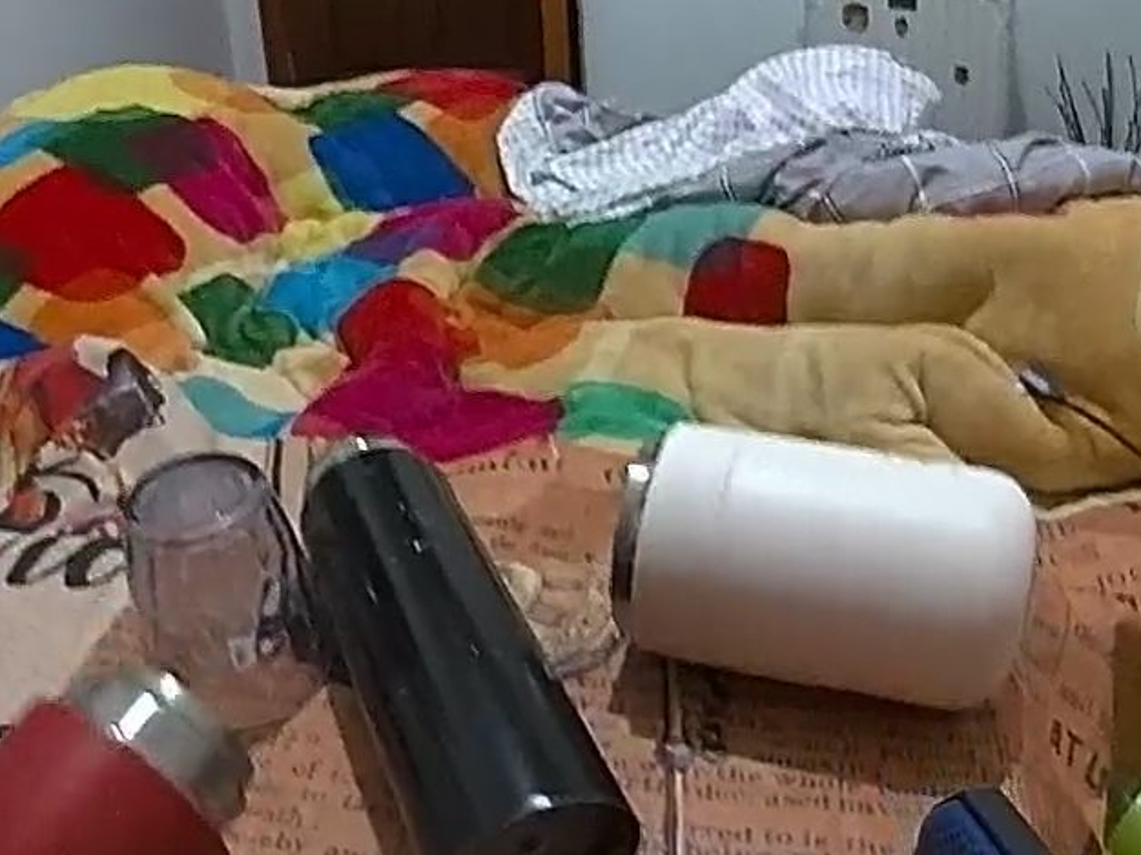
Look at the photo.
<question>Taking the top-left corner as the origin, which would have the minimum y pixel coordinate, the black flask at 460,686 or the red cup at 95,832?</question>
<answer>the black flask</answer>
<question>To centre the red cup at 95,832 in the next shot, should the wrist yaw right or left?</question>
<answer>left</answer>
<question>Sorting by position in the frame with the lowest in the image listed first, which of the red cup at 95,832 or the white flask at 833,567 comes first?</question>
<answer>the red cup</answer>
<question>If the red cup at 95,832 drifted to the left in the image, would it gain clearance from the white flask at 833,567?</question>
<answer>yes</answer>
<question>Using a heat-style depth colormap where near is light and far is dark, would the black flask at 460,686 or the red cup at 95,832 be the darker patch? Answer the red cup at 95,832 or the black flask at 460,686.</question>
<answer>the black flask</answer>
<question>In the image, which direction should the white flask at 833,567 be nudged to increase its distance from the black flask at 460,686, left or right?</question>
<answer>right</answer>
